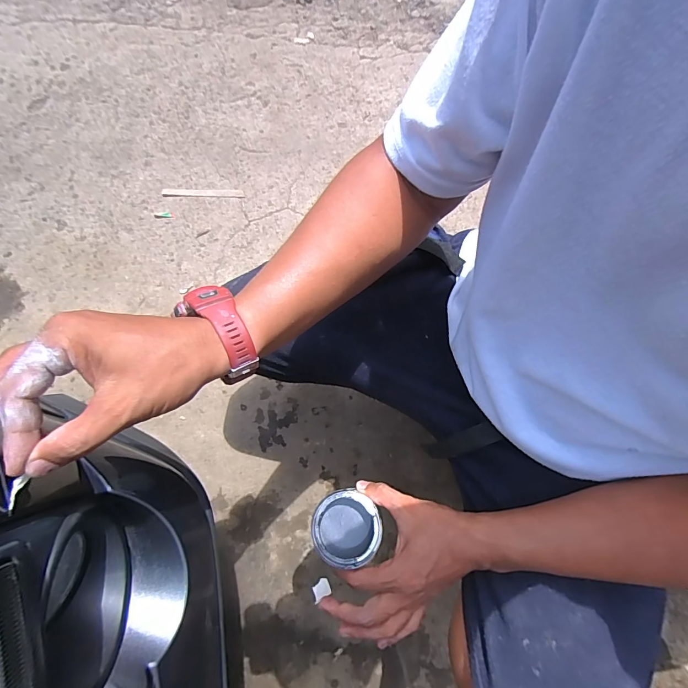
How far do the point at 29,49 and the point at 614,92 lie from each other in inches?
58.26

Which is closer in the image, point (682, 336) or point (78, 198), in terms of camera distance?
point (682, 336)

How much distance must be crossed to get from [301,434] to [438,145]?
616 millimetres

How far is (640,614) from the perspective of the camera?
1.170 feet

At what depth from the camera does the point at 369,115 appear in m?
1.005

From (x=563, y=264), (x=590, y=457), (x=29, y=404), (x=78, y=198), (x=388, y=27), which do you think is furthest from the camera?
(x=388, y=27)

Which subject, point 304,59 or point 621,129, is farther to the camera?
point 304,59

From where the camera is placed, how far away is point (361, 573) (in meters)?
0.383

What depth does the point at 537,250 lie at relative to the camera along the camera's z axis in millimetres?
269

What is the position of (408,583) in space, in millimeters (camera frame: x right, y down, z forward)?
(64, 236, 368)

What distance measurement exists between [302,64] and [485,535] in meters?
1.205

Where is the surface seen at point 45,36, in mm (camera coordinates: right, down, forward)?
(-846, -872, 1058)

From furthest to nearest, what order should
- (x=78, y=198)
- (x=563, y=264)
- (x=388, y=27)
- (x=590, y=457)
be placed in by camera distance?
(x=388, y=27) → (x=78, y=198) → (x=590, y=457) → (x=563, y=264)

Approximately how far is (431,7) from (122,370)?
1.478m

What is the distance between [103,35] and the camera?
1046 millimetres

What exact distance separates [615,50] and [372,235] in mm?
174

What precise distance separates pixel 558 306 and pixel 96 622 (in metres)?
0.448

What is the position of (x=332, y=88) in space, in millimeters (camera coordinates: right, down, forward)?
(-31, -696, 1017)

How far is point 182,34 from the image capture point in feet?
3.540

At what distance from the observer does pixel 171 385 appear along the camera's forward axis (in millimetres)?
242

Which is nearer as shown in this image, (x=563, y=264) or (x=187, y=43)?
(x=563, y=264)

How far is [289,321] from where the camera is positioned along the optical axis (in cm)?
29.4

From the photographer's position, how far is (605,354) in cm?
28.1
